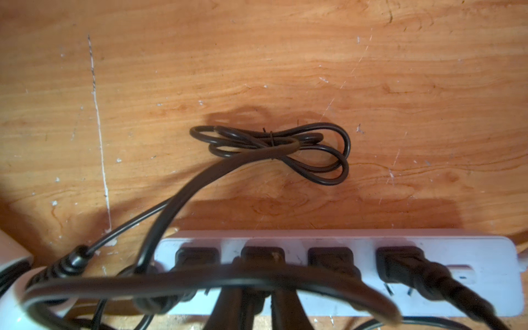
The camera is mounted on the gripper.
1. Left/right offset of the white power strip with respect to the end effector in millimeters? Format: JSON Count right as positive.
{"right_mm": 132}
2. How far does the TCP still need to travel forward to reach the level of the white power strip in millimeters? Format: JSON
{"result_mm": 20}
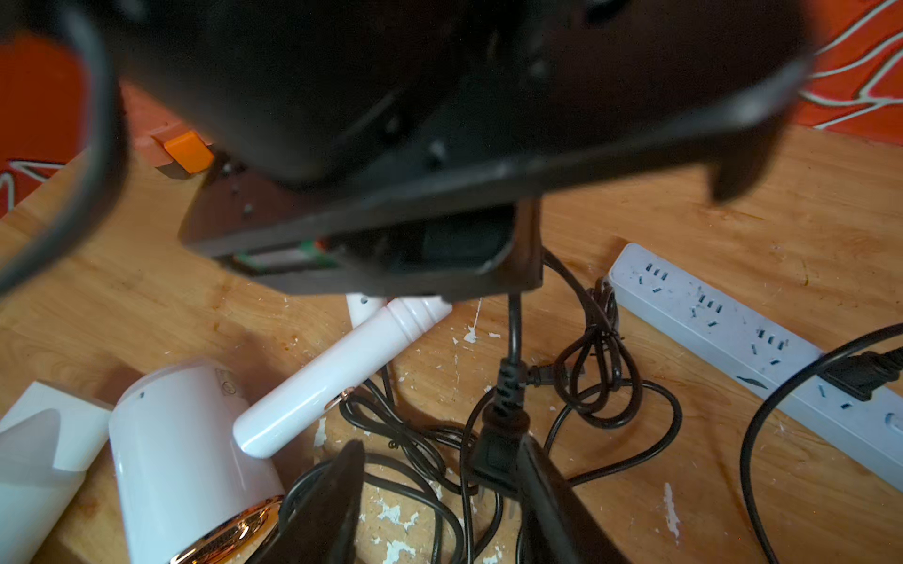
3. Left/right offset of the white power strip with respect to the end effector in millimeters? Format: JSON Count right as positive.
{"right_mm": 215}
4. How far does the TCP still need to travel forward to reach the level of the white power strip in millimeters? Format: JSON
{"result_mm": 135}
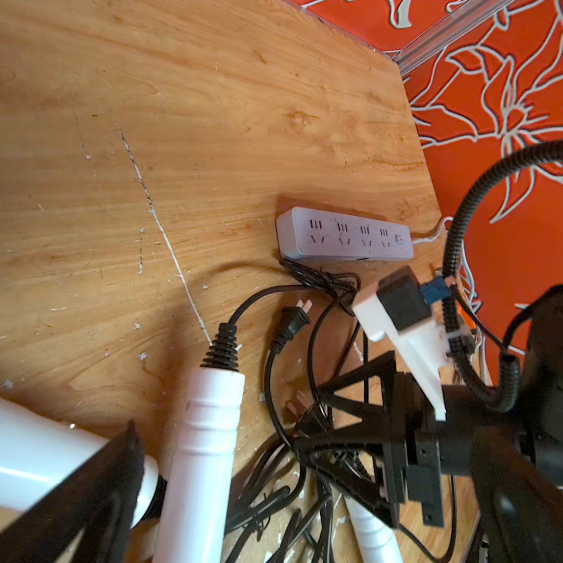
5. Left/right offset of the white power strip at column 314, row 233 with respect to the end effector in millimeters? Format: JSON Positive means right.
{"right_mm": 9}
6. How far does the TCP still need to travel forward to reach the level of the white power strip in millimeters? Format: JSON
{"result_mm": 233}
